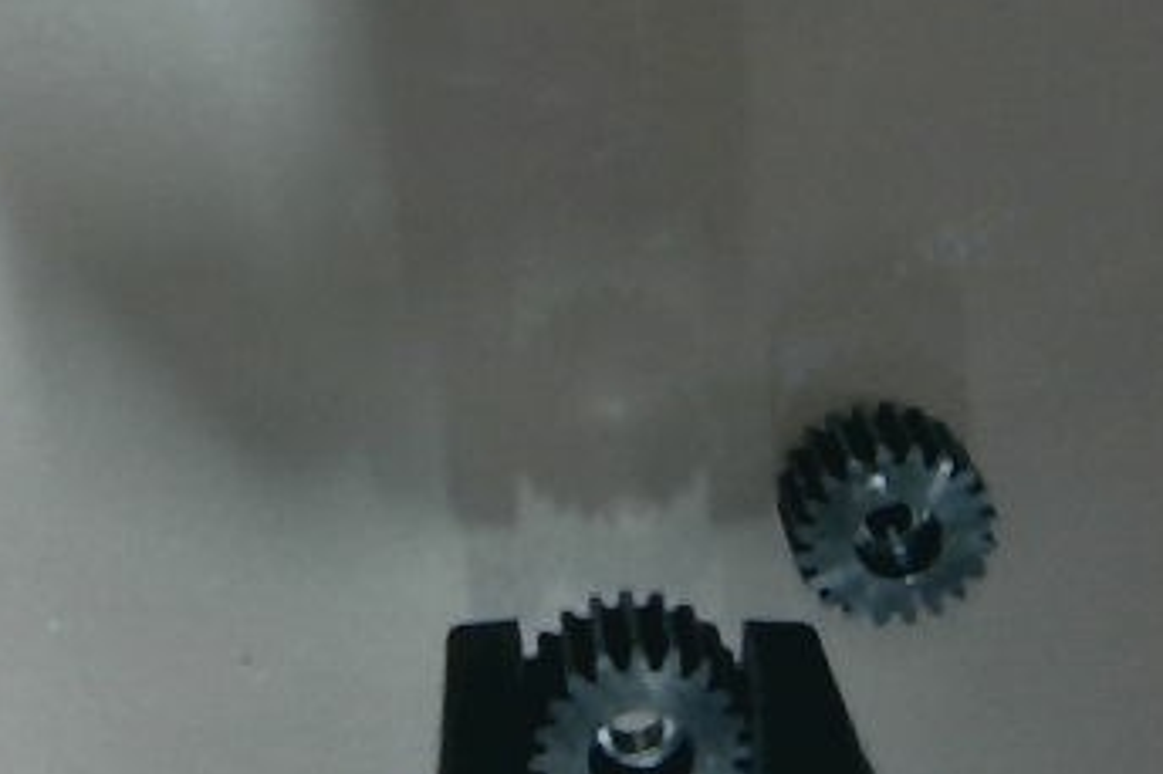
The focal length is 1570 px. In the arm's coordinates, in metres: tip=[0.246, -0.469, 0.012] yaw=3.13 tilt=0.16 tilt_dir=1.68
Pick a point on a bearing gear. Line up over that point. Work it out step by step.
Bearing gear: pixel (887, 515)
Going straight down, the gripper lands at: (631, 720)
Offset right in the image ≈ 0.029 m
Offset up in the image ≈ 0.015 m
Image right, in the arm's axes = (cos(yaw), sin(yaw)) = (cos(3.13), sin(3.13)) = (-1.000, 0.012)
Image up, in the arm's axes = (-sin(yaw), cos(yaw)) = (-0.012, -1.000)
Move = offset right * image right + offset up * image up = 0.029 * (-1.000, 0.012) + 0.015 * (-0.012, -1.000) = (-0.029, -0.015) m
New position = tip + move = (0.246, -0.469) + (-0.029, -0.015) = (0.217, -0.484) m
Length of the move = sqrt((-0.029)^2 + (-0.015)^2) = 0.033 m
Lined up already (within 0.02 m)? 0.033 >= 0.02, so no
